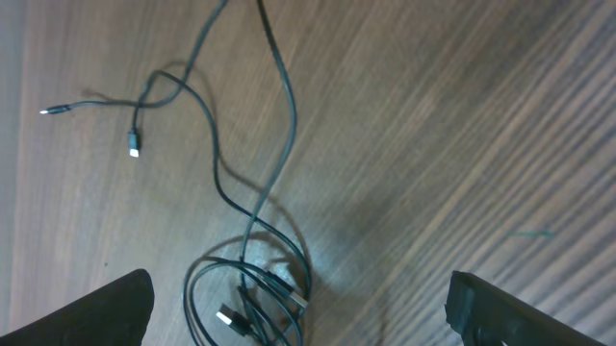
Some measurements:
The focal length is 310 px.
Which way must you shift to be aligned with the small plug at (234, 320): left or right? -> left
Tell me the distance from the camera to the small plug at (234, 320). Round it. -> about 24 cm
Is the small plug at (234, 320) higher or lower than the gripper's aim point in the wrist camera, and by what distance? Round it. -> 13 cm down
